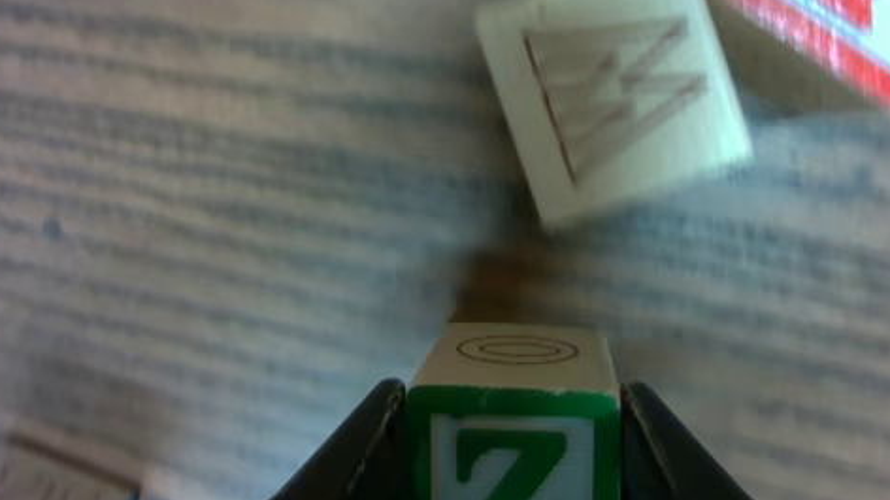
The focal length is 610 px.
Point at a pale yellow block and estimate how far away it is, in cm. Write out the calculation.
Location: (602, 51)
Opposite edges: (508, 117), (717, 45)
Apparent size = sqrt((717 - 508)**2 + (117 - 45)**2) = 221 px
Real size ~ 2.8 cm
Depth = focal length * real size / apparent size = 610 * 2.8 / 221 = 7.7 cm
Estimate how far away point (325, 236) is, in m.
0.115
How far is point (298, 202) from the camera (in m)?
0.115
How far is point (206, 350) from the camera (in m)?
0.119
